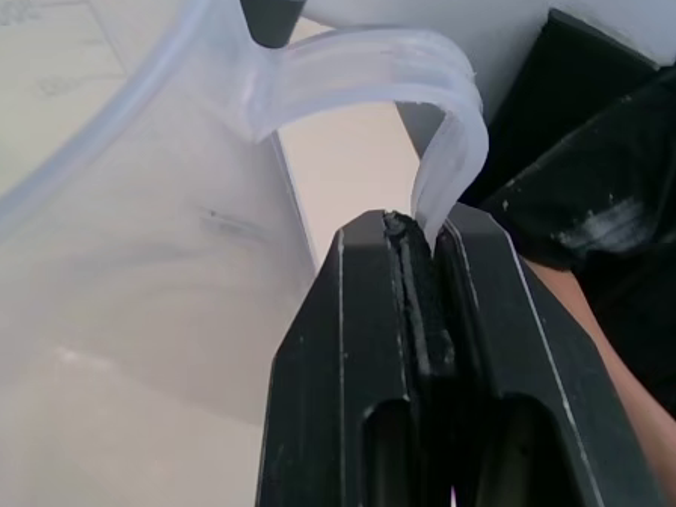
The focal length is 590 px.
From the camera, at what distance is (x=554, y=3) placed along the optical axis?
81.9 centimetres

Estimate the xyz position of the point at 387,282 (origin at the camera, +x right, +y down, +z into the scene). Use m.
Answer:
(0.006, 0.003, 0.067)

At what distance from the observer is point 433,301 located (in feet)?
0.22

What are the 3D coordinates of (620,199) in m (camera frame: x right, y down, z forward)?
(0.273, -0.052, 0.555)

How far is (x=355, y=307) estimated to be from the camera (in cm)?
6.4

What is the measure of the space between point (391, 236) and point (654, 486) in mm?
40

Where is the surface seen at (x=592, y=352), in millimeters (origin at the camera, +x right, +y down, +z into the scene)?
(27, 11, 62)

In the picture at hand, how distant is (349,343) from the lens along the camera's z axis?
6.1 cm

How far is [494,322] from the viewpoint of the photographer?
62 mm

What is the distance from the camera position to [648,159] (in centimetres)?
53.9

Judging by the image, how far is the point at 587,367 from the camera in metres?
0.06

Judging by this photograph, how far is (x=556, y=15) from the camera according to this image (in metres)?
0.82

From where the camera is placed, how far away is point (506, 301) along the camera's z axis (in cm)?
6.4
